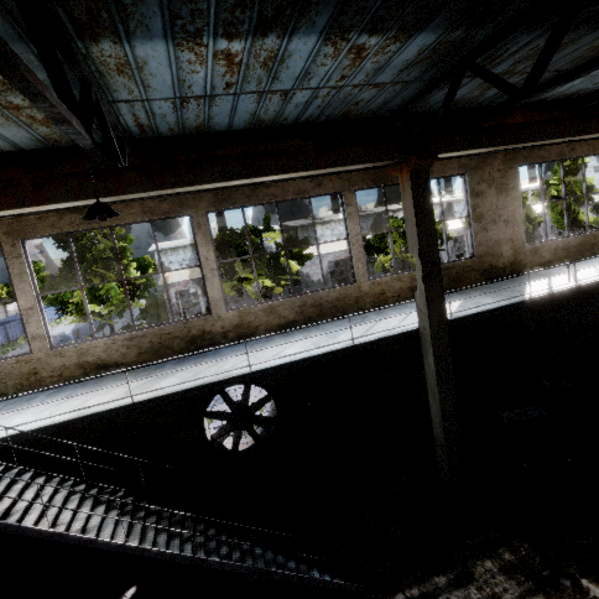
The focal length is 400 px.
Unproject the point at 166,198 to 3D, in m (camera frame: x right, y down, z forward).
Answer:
(-3.23, -2.49, 9.81)

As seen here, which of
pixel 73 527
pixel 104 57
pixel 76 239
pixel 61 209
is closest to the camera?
pixel 104 57

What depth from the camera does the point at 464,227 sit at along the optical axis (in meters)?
36.3

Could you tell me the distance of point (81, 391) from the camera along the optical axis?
9.14 m

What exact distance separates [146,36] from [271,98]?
11.0ft

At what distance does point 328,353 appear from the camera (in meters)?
8.64

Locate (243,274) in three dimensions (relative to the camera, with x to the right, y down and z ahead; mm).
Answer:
(-3360, -1586, 24345)

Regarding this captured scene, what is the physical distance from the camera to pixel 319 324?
439 inches

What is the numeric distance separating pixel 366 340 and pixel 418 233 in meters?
2.62

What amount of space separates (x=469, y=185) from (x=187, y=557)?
11.6 metres

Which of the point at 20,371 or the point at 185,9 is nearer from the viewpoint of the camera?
the point at 185,9

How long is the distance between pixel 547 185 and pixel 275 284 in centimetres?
2722

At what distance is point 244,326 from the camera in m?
10.7

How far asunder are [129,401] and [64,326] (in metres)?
55.8

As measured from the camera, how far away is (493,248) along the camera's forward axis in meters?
12.3

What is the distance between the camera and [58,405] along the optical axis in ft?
27.8

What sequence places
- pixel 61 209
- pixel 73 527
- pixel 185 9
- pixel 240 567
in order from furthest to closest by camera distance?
pixel 61 209 > pixel 240 567 > pixel 73 527 > pixel 185 9

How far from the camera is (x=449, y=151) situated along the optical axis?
8157 millimetres

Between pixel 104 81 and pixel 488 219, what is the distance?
10767 millimetres

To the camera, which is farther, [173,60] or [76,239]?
[76,239]

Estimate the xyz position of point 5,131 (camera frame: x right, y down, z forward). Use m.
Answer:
(-5.63, -3.24, 7.82)

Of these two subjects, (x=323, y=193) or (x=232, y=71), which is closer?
(x=232, y=71)

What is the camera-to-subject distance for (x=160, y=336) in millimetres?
10178
